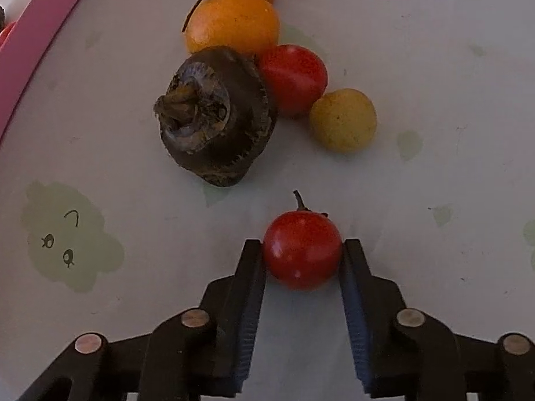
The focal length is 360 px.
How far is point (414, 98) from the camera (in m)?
0.146
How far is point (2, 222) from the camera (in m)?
0.136
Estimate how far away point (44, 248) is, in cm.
13.1
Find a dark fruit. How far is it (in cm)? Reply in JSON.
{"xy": [217, 110], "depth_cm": 11.5}
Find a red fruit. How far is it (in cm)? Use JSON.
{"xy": [301, 243], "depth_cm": 10.7}
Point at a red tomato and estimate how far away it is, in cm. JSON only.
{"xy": [294, 73], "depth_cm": 13.0}
